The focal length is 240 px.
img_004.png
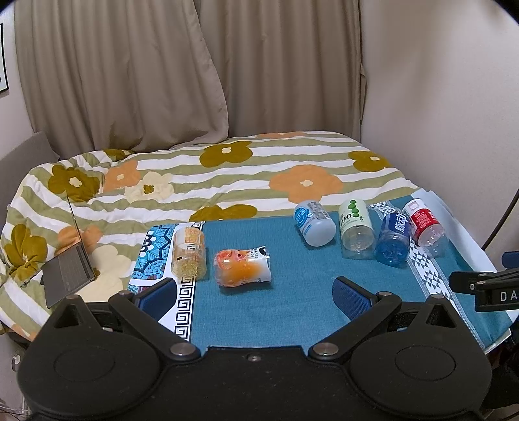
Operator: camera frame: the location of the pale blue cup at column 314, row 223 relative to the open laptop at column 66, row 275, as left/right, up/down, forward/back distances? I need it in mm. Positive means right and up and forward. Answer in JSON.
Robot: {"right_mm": 744, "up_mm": 176, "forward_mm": -222}
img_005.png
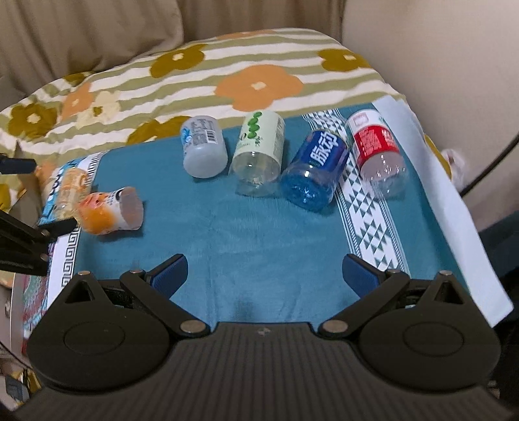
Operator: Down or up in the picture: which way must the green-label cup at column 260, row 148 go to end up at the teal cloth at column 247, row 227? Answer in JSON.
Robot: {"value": "down"}
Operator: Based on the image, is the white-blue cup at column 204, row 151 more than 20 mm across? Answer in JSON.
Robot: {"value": true}
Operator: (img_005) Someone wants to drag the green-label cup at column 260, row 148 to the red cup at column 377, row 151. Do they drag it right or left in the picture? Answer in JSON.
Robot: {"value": "right"}
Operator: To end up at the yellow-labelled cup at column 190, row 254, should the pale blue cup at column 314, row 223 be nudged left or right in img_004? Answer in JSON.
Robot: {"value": "left"}
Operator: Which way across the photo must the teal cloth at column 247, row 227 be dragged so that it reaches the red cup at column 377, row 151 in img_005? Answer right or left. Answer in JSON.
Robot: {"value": "right"}
